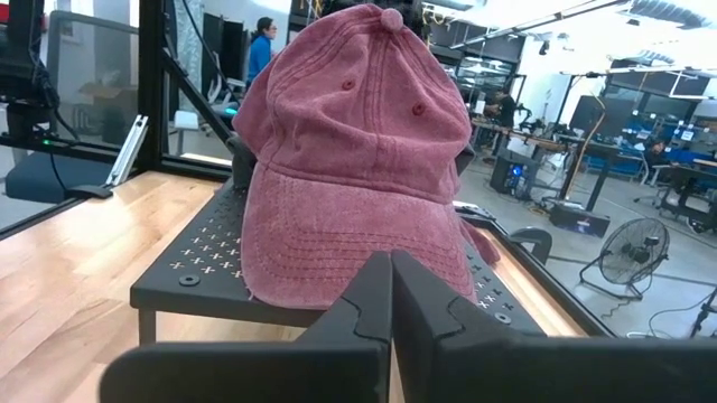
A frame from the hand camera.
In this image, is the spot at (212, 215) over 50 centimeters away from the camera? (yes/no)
no
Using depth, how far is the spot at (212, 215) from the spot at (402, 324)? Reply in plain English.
21.3 centimeters or so.
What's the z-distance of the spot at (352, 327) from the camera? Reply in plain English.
Its depth is about 6.2 centimeters.
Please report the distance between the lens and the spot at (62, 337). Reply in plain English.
Around 30.0 centimeters.
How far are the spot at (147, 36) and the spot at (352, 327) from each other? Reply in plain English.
Close to 75.6 centimeters.
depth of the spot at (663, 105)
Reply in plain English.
Roughly 479.1 centimeters.
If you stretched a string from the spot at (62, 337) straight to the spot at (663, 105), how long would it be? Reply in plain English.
About 642.6 centimeters, straight-line.
